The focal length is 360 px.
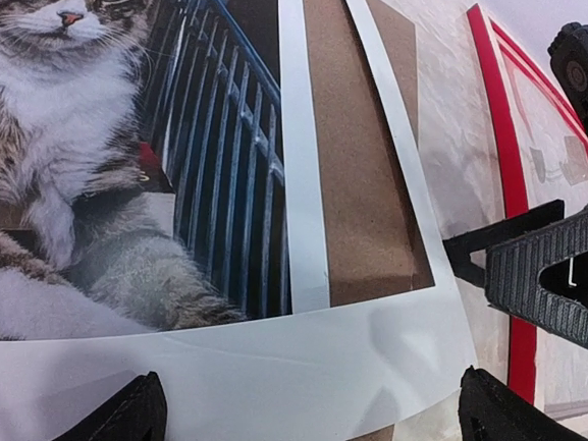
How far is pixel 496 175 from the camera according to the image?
242 mm

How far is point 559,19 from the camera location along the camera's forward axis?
0.410 meters

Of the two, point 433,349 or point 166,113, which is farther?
point 433,349

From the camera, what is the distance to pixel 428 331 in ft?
0.513

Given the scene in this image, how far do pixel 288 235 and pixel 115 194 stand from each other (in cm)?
6.6

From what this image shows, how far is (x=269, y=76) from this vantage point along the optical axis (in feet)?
0.524

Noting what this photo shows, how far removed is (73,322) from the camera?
3.72 inches

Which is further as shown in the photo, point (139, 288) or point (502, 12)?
point (502, 12)

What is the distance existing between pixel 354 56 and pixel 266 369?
17.3cm

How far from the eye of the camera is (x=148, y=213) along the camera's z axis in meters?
0.117

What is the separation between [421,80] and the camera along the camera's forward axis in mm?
230

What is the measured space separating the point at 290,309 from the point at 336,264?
0.092 ft

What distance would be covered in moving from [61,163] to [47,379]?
71mm

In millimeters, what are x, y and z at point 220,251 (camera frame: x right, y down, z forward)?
(-26, 11, 125)

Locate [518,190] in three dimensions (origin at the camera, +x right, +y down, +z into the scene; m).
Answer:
(0.163, -0.021, 0.226)

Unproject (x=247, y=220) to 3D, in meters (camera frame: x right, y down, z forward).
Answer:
(-0.017, 0.000, 0.133)

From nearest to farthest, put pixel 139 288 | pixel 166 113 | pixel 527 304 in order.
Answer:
pixel 527 304, pixel 139 288, pixel 166 113

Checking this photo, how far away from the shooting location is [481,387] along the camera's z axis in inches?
3.12

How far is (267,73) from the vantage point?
0.524 ft

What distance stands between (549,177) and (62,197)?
0.401m

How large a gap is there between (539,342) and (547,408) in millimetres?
79

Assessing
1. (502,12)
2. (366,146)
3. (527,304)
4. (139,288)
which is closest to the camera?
(527,304)

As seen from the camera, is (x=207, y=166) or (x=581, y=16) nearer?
(x=207, y=166)
